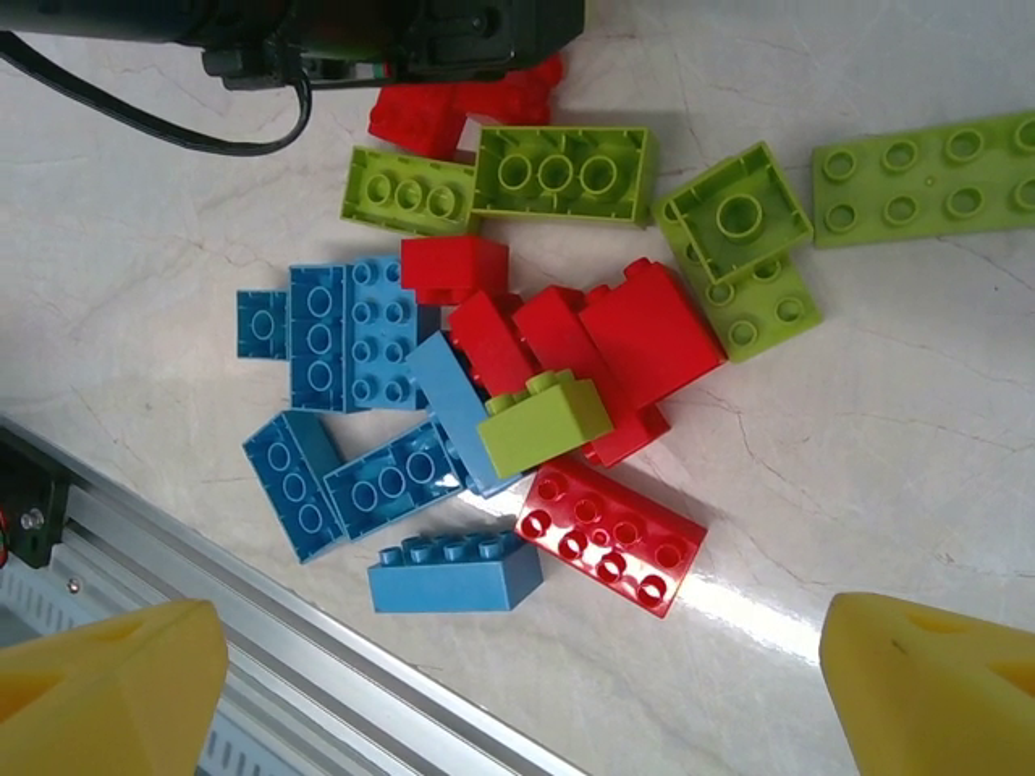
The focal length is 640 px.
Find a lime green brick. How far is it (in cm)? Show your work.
Pixel: (958, 178)
Edges: (920, 129), (930, 235)
Span in the image = sqrt((930 - 920)**2 + (235 - 129)**2) = 106 px
Physical span ~ 3.2 cm
Depth = focal length * physical span / span in the image = 640 * 3.2 / 106 = 19.3 cm
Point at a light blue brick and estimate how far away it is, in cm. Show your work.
Pixel: (476, 573)
Edges: (369, 580), (540, 568)
Span in the image = sqrt((540 - 369)**2 + (580 - 568)**2) = 171 px
Physical span ~ 7.0 cm
Depth = focal length * physical span / span in the image = 640 * 7.0 / 171 = 26.2 cm
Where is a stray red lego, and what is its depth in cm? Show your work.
Pixel: (605, 529)
Edges: (530, 492), (686, 575)
Span in the image = sqrt((686 - 530)**2 + (575 - 492)**2) = 177 px
Physical span ~ 6.2 cm
Depth = focal length * physical span / span in the image = 640 * 6.2 / 177 = 22.4 cm
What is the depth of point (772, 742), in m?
0.227
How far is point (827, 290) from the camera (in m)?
0.210
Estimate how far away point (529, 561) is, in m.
0.253
